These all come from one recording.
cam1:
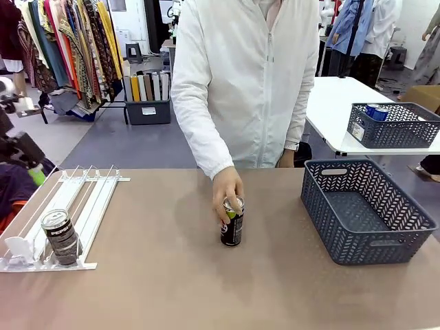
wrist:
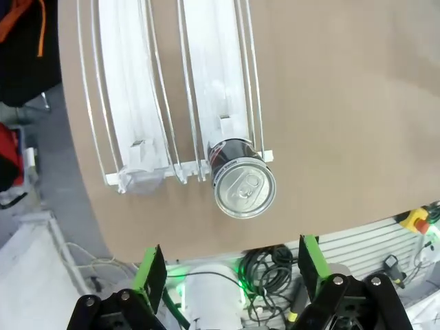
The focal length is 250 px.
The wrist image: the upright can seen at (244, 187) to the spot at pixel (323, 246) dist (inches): 19.8
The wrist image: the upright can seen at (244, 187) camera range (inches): 8.4
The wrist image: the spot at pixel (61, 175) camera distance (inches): 49.7
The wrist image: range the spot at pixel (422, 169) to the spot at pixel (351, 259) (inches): 14.2
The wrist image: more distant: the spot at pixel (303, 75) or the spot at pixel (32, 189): spot at pixel (32, 189)
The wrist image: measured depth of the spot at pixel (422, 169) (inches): 16.1
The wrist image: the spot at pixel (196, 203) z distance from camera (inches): 14.9
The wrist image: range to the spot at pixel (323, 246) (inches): 24.2
